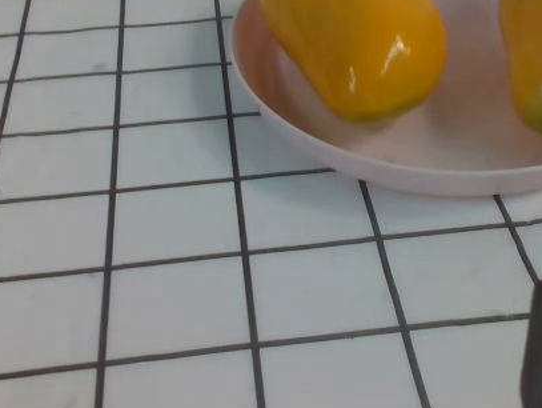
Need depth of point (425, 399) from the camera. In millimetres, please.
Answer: 242 millimetres
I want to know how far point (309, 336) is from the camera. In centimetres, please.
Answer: 26.1 centimetres
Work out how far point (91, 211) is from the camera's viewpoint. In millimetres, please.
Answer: 307 millimetres
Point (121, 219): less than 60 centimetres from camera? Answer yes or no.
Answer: Yes
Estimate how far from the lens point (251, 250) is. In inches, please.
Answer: 11.4 inches
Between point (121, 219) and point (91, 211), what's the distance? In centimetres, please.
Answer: 1.3 centimetres
